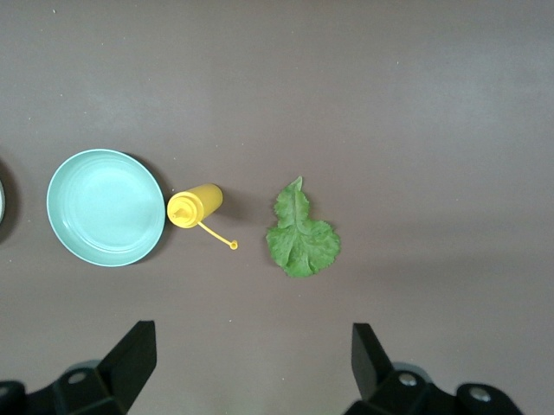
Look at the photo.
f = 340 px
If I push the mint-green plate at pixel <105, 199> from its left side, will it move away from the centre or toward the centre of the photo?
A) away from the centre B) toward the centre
B)
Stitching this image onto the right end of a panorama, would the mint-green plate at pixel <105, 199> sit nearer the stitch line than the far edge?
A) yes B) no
A)
